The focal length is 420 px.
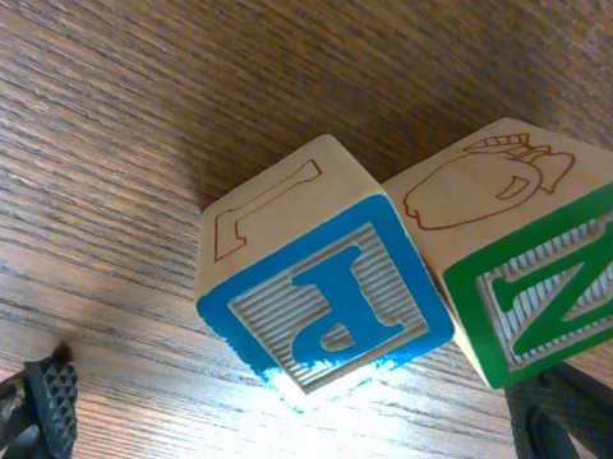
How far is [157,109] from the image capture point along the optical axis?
72mm

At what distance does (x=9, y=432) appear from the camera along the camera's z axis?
68 mm

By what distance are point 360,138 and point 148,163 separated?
4.1cm

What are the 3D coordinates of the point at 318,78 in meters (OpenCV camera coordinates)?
(0.002, -0.027, 0.075)

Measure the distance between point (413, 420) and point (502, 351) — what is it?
0.064 metres

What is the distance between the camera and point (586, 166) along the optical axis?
6.2 centimetres

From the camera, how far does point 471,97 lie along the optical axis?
0.082 metres

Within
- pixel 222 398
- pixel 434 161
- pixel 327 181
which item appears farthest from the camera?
pixel 222 398

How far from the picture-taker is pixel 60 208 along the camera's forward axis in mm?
77

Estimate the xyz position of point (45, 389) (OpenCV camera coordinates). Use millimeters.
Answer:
(-51, 32, 77)

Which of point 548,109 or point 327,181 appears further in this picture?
point 548,109

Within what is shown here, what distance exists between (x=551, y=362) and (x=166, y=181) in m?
0.075

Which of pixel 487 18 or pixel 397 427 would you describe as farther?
pixel 397 427

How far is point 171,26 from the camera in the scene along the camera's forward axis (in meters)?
0.067

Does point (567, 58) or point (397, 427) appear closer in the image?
point (567, 58)

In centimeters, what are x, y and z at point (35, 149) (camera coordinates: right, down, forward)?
(-4.9, -1.4, 7.1)

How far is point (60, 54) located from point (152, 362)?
6.9cm

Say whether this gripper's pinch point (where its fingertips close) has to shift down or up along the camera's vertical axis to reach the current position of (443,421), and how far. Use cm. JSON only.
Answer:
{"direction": "down", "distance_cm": 2.3}

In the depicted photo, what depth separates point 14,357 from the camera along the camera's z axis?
0.293 ft

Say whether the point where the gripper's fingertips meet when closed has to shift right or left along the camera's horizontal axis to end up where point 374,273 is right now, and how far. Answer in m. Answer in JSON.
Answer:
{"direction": "right", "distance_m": 0.017}

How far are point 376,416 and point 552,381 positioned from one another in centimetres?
5.2

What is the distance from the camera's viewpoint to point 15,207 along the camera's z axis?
7.5 centimetres

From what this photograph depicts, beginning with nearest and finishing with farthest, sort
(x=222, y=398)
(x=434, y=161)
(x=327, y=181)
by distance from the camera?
1. (x=327, y=181)
2. (x=434, y=161)
3. (x=222, y=398)

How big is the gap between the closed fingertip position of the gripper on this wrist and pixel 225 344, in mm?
13

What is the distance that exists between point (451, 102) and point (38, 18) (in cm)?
7.4

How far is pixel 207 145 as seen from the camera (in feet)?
0.251

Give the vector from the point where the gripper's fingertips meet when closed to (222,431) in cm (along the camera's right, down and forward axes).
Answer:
(-1.5, 2.1, 1.6)
